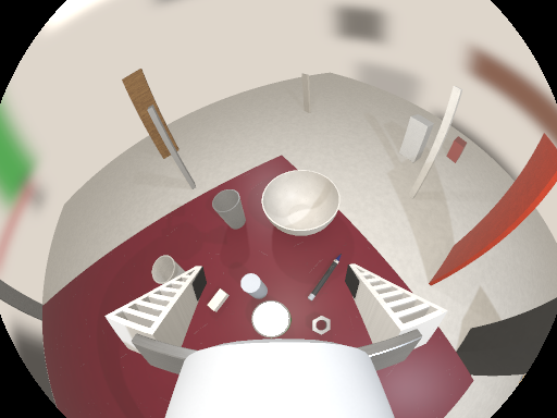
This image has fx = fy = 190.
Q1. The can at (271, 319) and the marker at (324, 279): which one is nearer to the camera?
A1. the can

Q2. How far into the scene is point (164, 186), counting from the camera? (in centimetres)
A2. around 209 centimetres

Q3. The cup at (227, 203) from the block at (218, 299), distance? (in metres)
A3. around 0.27 metres

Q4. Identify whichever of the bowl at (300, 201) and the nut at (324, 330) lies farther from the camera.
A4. the bowl

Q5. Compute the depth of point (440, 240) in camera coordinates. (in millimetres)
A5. around 1218 millimetres

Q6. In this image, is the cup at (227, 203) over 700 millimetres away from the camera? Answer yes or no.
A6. no

